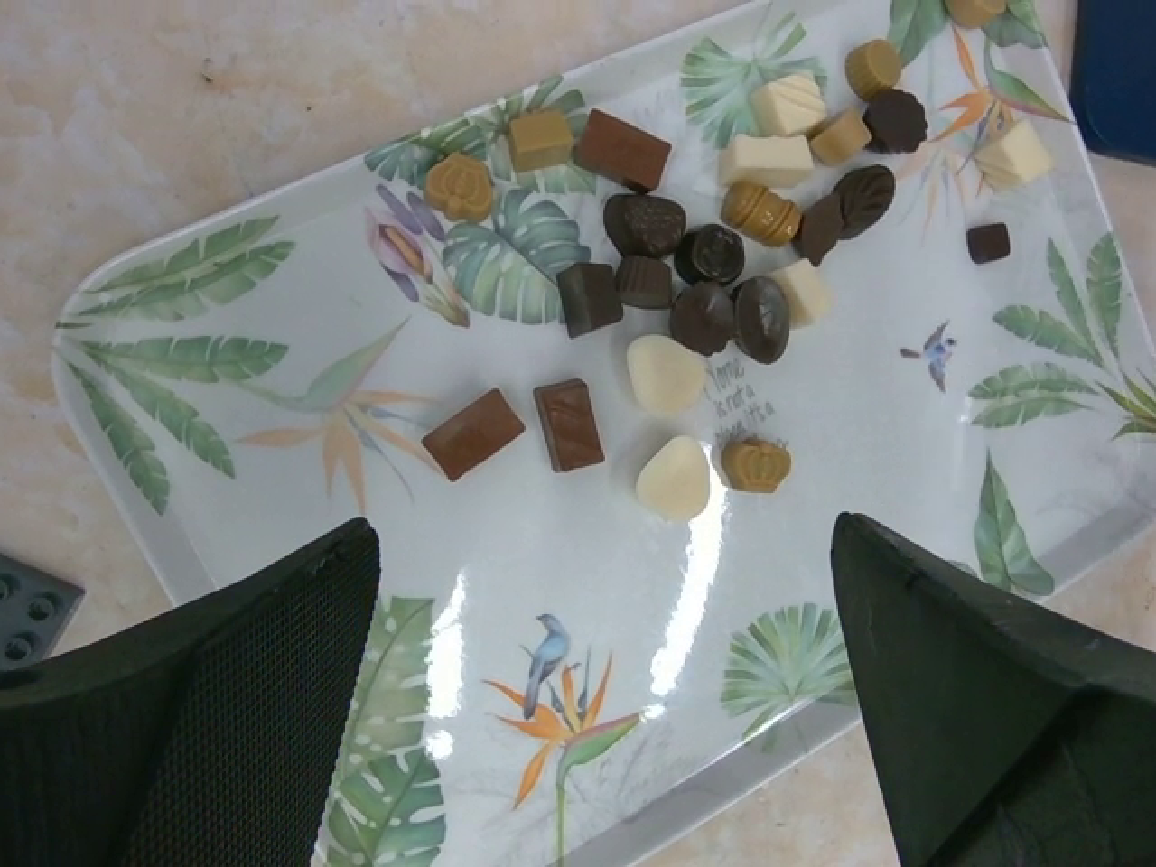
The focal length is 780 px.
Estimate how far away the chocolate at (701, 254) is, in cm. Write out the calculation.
Actual span ≈ 3.0 cm
Edge pixels: (674, 254), (745, 254)
Apparent span = 745 − 674 = 71 px
Depth = focal length × actual span / apparent span = 780 × 3.0 / 71 = 33.0 cm
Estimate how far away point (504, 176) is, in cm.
31.9
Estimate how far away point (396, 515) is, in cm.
31.3
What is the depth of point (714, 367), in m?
0.342
